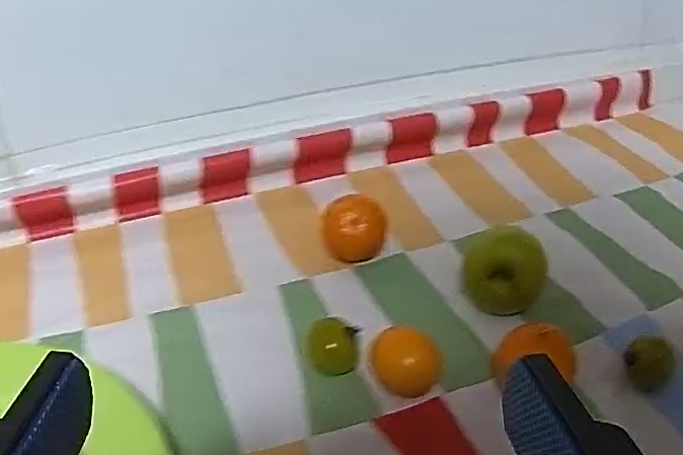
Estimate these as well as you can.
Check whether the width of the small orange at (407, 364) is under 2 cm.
no
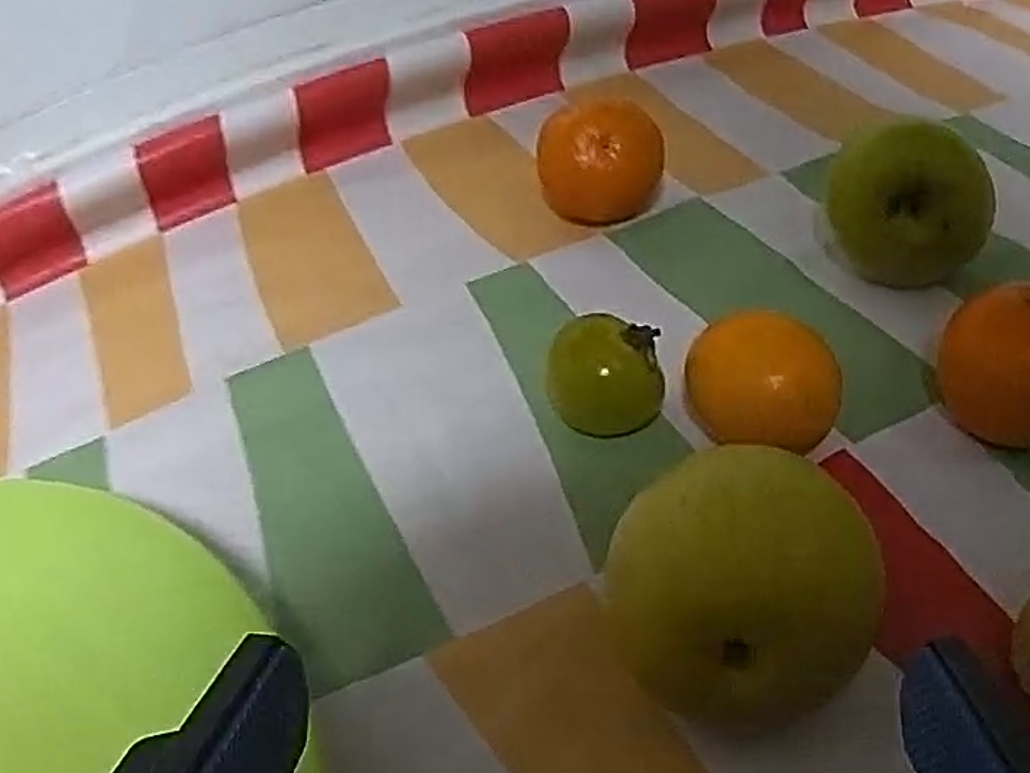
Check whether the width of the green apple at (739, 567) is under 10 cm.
yes
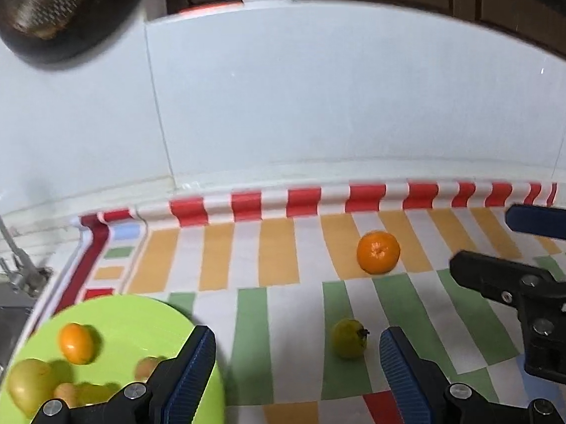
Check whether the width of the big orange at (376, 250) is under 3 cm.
no
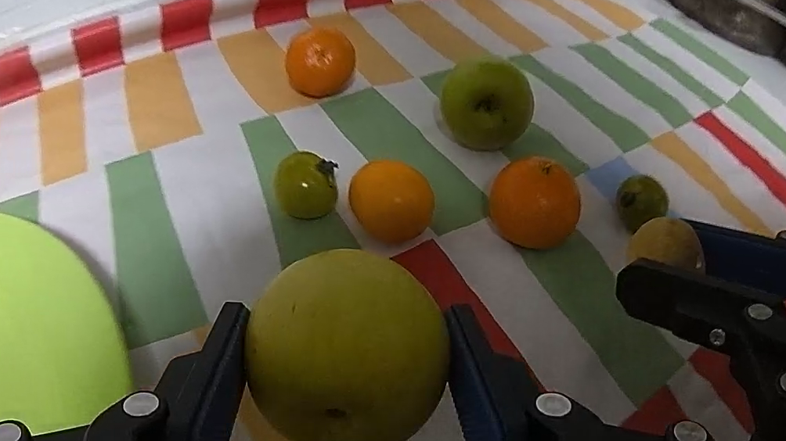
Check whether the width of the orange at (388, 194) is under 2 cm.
no
